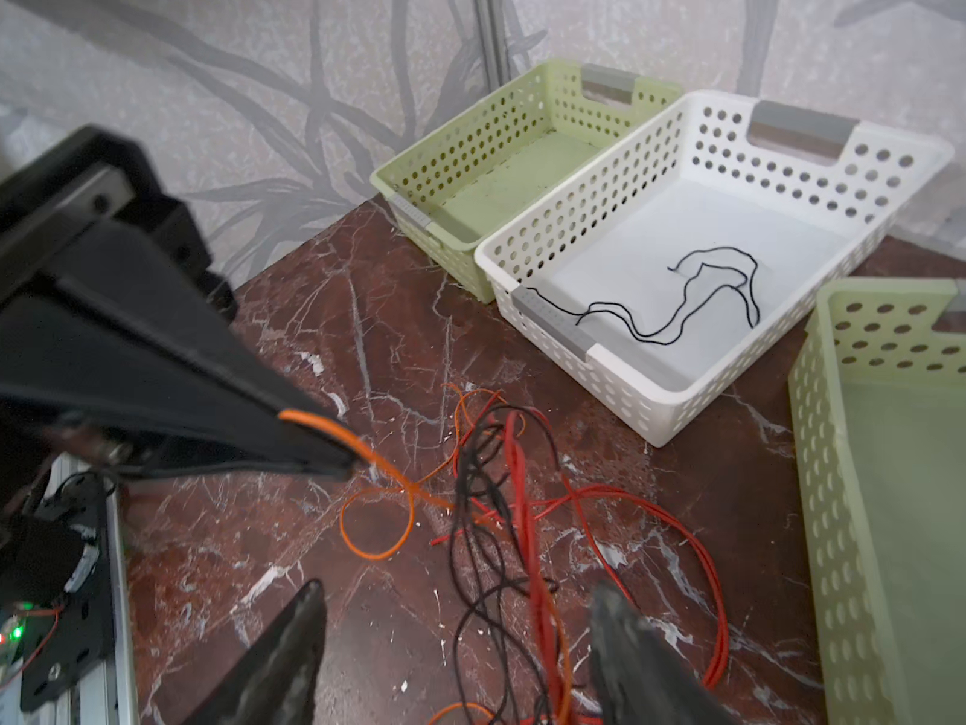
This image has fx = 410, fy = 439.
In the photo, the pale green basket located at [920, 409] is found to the right of the gripper.
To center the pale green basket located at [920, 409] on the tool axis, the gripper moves 31.9 cm to the right and 6.1 cm down.
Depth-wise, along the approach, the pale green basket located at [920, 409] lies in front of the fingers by 16.9 cm.
